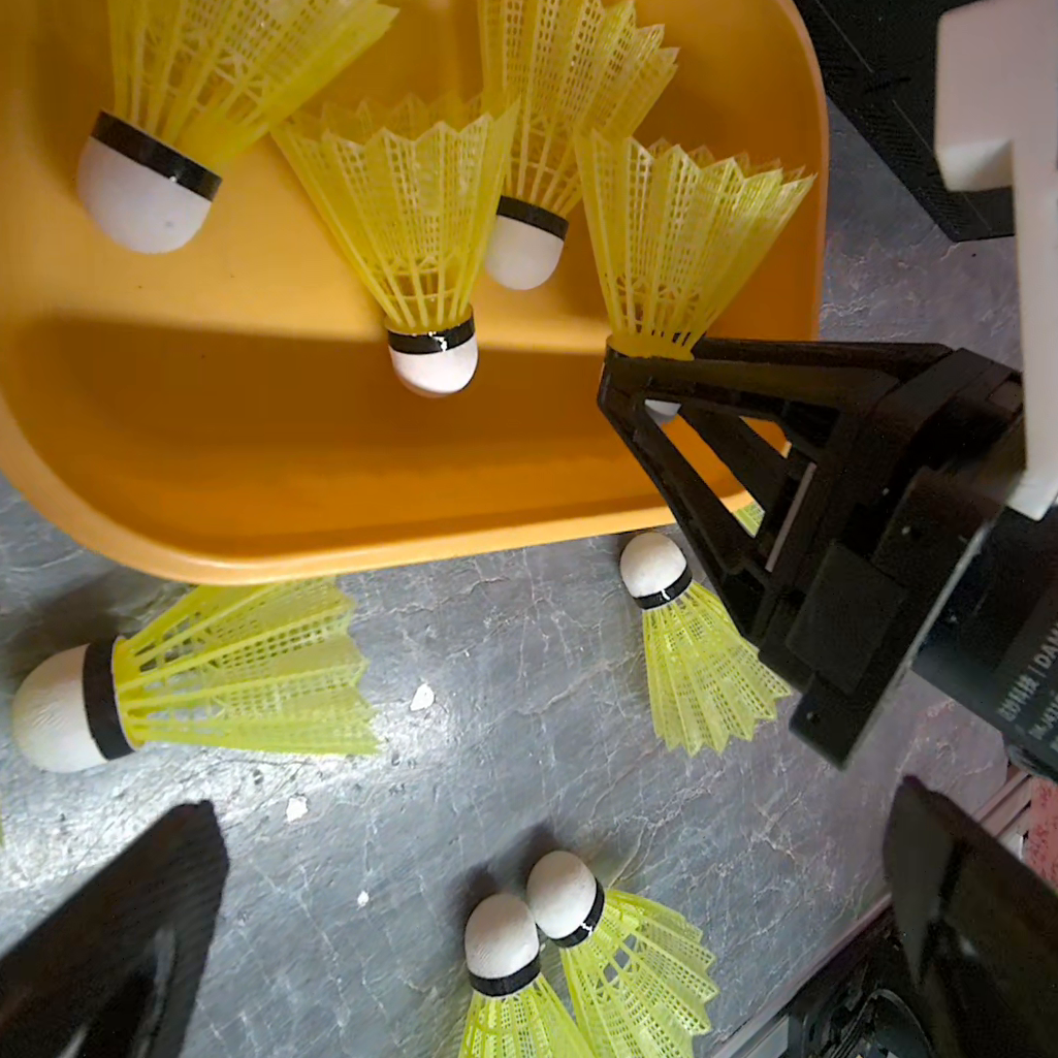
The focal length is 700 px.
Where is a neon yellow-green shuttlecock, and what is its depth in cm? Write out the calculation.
Position in the image: (238, 672)
Endpoints: (22, 686), (365, 665)
Size in the image = sqrt((365 - 22)^2 + (686 - 665)^2) = 344 px
Physical size ≈ 7.7 cm
Distance from the camera = focal length * physical size / size in the image = 700 * 7.7 / 344 = 15.7 cm
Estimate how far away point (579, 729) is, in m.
0.290
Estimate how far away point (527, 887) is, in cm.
27.0
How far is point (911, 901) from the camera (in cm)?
9.0
